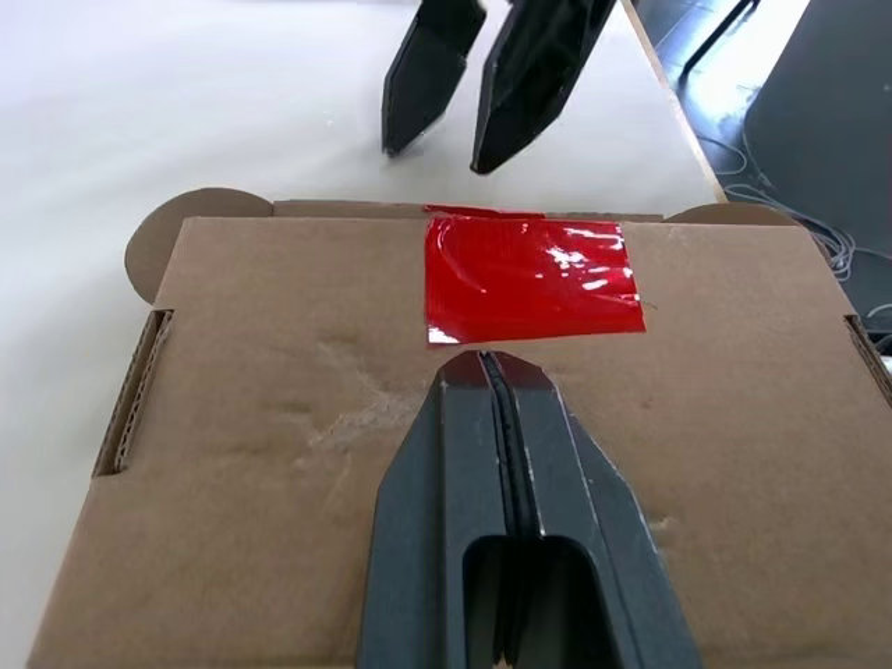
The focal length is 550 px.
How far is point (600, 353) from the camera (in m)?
0.112
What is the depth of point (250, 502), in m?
0.088
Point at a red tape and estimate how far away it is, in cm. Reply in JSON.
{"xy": [533, 276], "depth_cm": 12.2}
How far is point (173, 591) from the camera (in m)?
0.079
